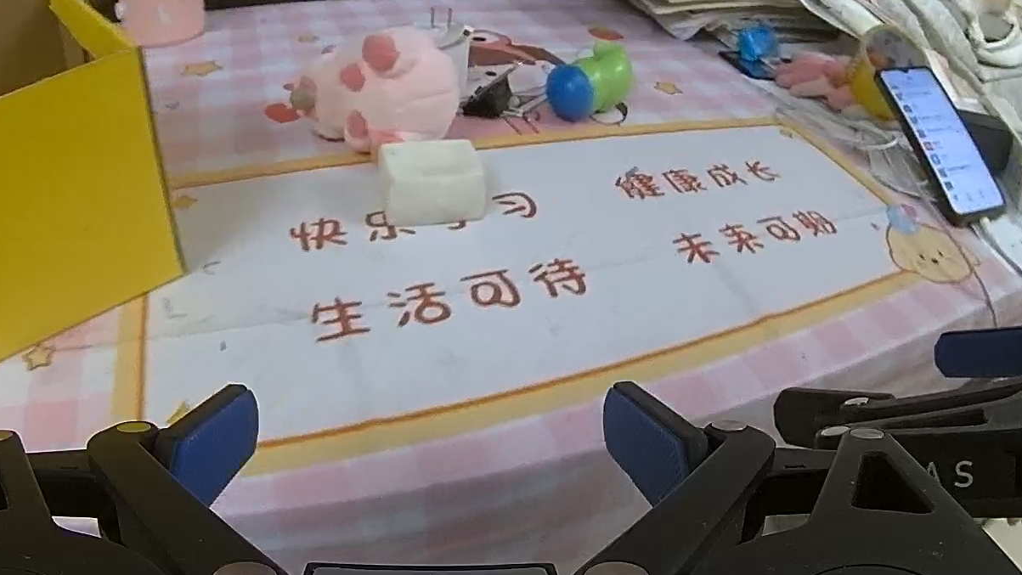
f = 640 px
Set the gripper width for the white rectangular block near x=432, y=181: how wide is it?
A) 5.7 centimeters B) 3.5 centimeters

A

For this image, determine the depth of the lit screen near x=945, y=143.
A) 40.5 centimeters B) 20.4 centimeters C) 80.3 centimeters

A

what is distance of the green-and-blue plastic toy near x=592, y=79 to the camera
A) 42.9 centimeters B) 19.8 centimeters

A

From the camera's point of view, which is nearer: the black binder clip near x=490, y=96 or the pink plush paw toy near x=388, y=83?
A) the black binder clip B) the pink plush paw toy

B

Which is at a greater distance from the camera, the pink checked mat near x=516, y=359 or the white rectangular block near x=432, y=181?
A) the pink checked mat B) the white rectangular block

B

